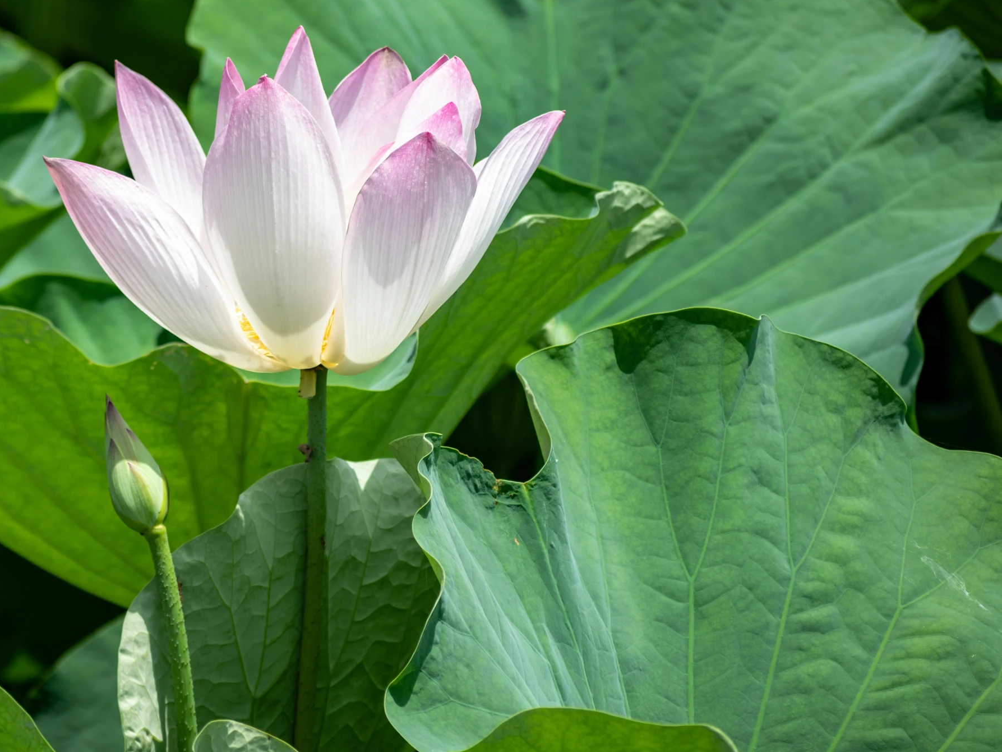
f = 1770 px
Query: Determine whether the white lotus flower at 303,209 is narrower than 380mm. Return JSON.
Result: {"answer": true}
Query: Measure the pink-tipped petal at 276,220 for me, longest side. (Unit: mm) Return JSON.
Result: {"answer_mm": 116}
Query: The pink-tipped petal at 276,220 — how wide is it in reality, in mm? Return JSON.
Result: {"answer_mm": 54}
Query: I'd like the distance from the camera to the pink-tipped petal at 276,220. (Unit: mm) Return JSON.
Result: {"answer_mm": 707}
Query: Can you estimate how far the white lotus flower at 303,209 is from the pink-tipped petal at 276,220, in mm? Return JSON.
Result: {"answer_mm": 11}
